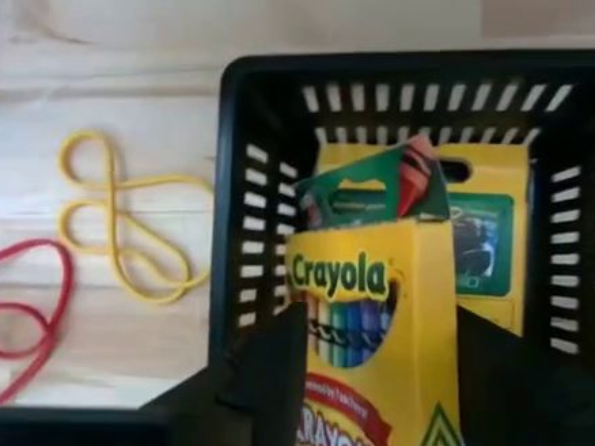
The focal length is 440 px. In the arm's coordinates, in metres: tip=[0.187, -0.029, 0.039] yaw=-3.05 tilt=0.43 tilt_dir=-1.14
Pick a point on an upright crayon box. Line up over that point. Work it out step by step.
Upright crayon box: pixel (371, 352)
Spot straight below the gripper: (374, 316)
Error right in the picture ≈ 0.000 m
Error up in the picture ≈ -0.008 m
Picture right, in the arm's axes = (cos(yaw), sin(yaw)) = (cos(-3.05), sin(-3.05)) = (-0.996, -0.091)
Picture up, in the arm's axes = (-sin(yaw), cos(yaw)) = (0.091, -0.996)
Move = error right × picture right + error up × picture up = 0.000 × (-0.996, -0.091) + (-0.008) × (0.091, -0.996) = (-0.001, 0.008) m
Target = tip + move = (0.187, -0.029) + (-0.001, 0.008) = (0.186, -0.021) m
Length of the move = √((-0.001)² + 0.008²) = 0.008 m
Lined up already (within 0.02 m)? 0.008 < 0.02, so yes
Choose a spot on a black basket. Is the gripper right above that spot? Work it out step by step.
Black basket: pixel (242, 230)
Spot straight below the gripper: (374, 316)
Error right in the picture ≈ -0.036 m
Error up in the picture ≈ 0.022 m
Picture right, in the arm's axes = (cos(yaw), sin(yaw)) = (cos(-3.05), sin(-3.05)) = (-0.996, -0.091)
Picture up, in the arm's axes = (-sin(yaw), cos(yaw)) = (0.091, -0.996)
Move = error right × picture right + error up × picture up = -0.036 × (-0.996, -0.091) + 0.022 × (0.091, -0.996) = (0.038, -0.019) m
Target = tip + move = (0.187, -0.029) + (0.038, -0.019) = (0.225, -0.048) m
Length of the move = √(0.038² + (-0.019)²) = 0.042 m
Lined up (within 0.02 m)? 0.042 ≥ 0.02, so no
